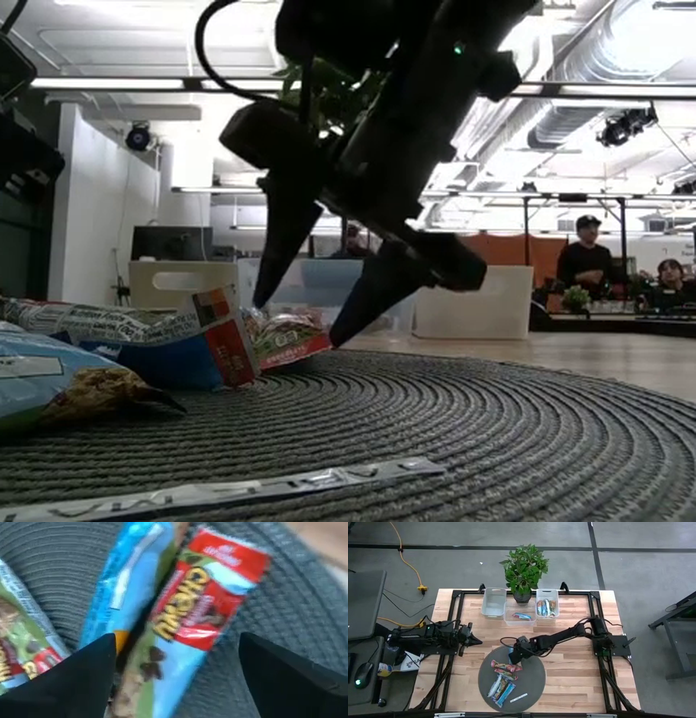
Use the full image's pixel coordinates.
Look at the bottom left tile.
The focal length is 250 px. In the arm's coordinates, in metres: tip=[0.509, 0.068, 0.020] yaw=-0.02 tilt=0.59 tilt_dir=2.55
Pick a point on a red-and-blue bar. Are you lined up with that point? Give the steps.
Red-and-blue bar: at (189, 626)
Where the gripper would land: (178, 641)
Error right in the image ≈ 0.007 m
Error up in the image ≈ 0.007 m
Image right, in the arm's axes = (cos(yaw), sin(yaw)) = (cos(-0.02), sin(-0.02)) = (1.000, -0.020)
Image up, in the arm's axes = (-sin(yaw), cos(yaw)) = (0.020, 1.000)
Move = error right · image right + error up · image up = 0.007 · (1.000, -0.020) + 0.007 · (0.020, 1.000) = (0.007, 0.007) m
Goal = tip + move = (0.509, 0.068) + (0.007, 0.007) = (0.516, 0.075) m
Length of the move = √(0.007² + 0.007²) = 0.010 m
Lined up (within 0.02 m)? 0.010 < 0.02, so yes
